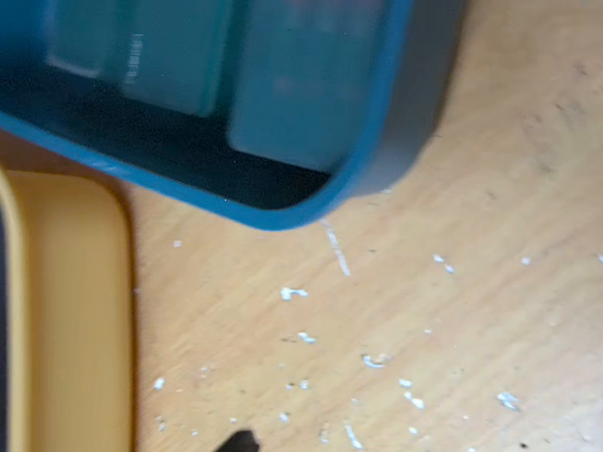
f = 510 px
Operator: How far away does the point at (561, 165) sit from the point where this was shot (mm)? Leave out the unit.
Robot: 195
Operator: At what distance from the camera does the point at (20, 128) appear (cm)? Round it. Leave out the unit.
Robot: 31
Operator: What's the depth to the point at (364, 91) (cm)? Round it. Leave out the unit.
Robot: 20
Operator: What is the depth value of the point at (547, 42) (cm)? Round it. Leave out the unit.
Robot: 20
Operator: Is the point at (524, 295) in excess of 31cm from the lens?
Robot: No.
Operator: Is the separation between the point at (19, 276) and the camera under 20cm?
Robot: No.
